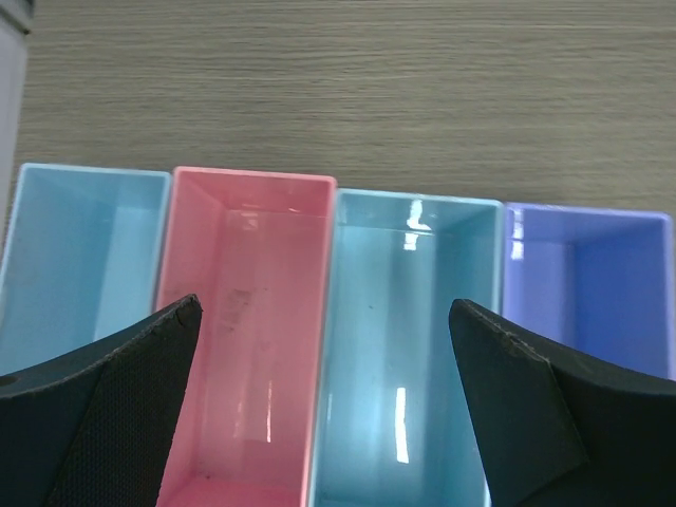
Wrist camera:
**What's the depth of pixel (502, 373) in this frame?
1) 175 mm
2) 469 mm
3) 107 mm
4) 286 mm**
3

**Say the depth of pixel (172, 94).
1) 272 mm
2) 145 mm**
1

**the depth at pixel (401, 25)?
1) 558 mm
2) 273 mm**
2

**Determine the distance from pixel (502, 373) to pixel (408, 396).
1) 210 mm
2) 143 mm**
2

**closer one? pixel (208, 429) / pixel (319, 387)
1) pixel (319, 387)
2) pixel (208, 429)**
1

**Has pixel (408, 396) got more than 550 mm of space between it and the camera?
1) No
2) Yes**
1

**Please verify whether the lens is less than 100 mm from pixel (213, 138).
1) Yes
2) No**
2

